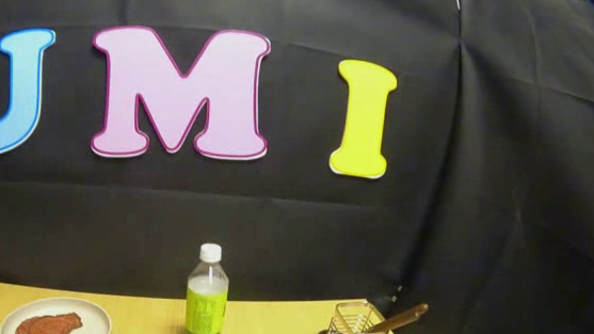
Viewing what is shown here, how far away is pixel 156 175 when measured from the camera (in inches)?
26.52

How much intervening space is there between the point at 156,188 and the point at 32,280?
40.2cm

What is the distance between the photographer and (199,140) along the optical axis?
0.695 metres

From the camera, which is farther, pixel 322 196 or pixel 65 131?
pixel 322 196

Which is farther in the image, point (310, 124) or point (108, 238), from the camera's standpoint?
point (310, 124)

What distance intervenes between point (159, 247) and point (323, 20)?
27.81 inches

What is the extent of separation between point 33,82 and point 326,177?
68.4cm

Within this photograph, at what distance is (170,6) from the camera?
64.2 centimetres

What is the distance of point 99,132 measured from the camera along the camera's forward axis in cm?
62.2

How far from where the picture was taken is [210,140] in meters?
0.703

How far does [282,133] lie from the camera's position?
758mm

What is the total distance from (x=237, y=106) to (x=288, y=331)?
526 mm

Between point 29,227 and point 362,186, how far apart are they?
784 mm

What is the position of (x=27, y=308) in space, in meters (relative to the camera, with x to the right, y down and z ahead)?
(-0.482, 0.293, 0.447)

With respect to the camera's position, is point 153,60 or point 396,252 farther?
point 396,252

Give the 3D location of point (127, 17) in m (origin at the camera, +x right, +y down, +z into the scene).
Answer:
(-0.311, -0.377, 0.614)

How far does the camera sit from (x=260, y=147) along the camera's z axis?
0.741m

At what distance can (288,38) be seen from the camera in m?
0.739

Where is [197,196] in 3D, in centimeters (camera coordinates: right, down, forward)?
(-20.7, 7.1, 71.0)

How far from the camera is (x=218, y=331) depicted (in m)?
0.479

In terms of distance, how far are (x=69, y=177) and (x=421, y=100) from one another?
0.877 m
